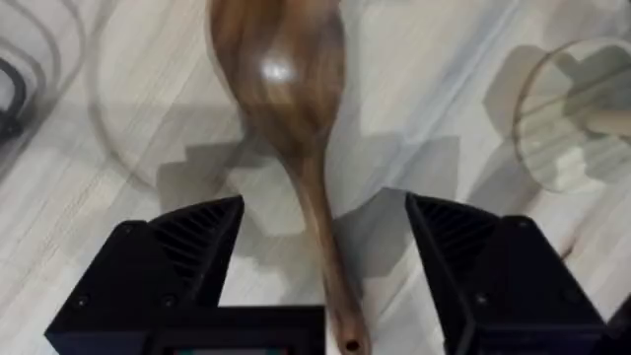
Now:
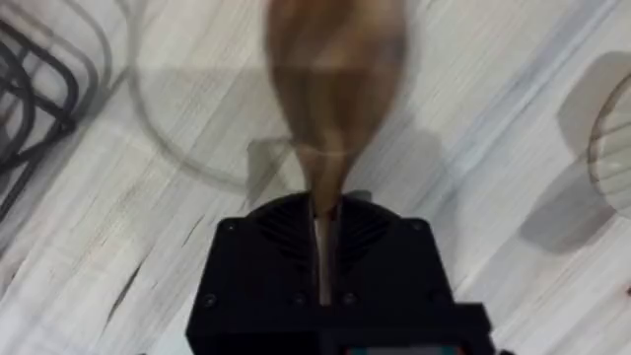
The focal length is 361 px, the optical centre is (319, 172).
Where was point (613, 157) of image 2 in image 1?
[534, 136]
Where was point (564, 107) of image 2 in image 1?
[489, 94]
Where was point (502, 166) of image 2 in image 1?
[442, 149]
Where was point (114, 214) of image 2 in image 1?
[66, 220]
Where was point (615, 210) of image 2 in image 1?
[540, 185]
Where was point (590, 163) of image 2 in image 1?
[515, 144]
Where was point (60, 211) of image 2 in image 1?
[5, 221]
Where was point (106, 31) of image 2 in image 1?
[55, 31]
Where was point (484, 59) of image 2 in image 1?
[417, 53]
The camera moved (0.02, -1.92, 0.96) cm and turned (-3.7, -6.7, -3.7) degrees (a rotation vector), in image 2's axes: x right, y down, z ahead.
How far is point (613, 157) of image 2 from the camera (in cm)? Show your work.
Match in image 1: (534, 136)
Lens distortion: small
Corrected for the turn = (534, 136) rotated by (3.7, 6.7, 3.7) degrees = (601, 125)
Shift in y = 125 − 157 = -32 px
Pixels from centre = 125 − 172 = -47 px
Depth = (focal length × move down − pixels from centre × move ahead) ÷ shift = (361 × (-1.92) − (-47) × 0.96) ÷ (-32) = (-693.12 − (-45.12)) ÷ (-32) = -648 ÷ (-32) = 20.2 cm
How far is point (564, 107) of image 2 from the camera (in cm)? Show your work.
Match in image 1: (489, 94)
Lens distortion: small
Corrected for the turn = (489, 94) rotated by (3.7, 6.7, 3.7) degrees = (553, 77)
Shift in y = 77 − 107 = -30 px
Pixels from centre = 77 − 172 = -95 px
Depth = (focal length × move down − pixels from centre × move ahead) ÷ shift = (361 × (-1.92) − (-95) × 0.96) ÷ (-30) = (-693.12 − (-91.2)) ÷ (-30) = -601.92 ÷ (-30) = 20.1 cm
